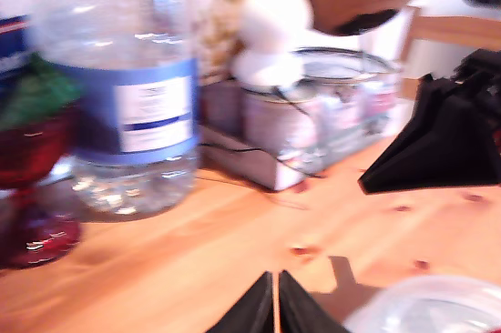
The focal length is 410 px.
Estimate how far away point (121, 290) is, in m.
0.388
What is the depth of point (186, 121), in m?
0.461
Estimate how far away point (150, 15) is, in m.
0.391
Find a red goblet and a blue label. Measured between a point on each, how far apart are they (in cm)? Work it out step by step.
Red goblet: pixel (9, 159), depth ≈ 34.6 cm
Blue label: pixel (137, 121), depth ≈ 41.9 cm
Gap across the image ≈ 9.5 cm
Depth gap = 41.9 - 34.6 = 7.3 cm
Straight-line distance = sqrt(gap across the image^2 + depth gap^2) = sqrt(9.5^2 + 7.3^2) = 12.0 cm
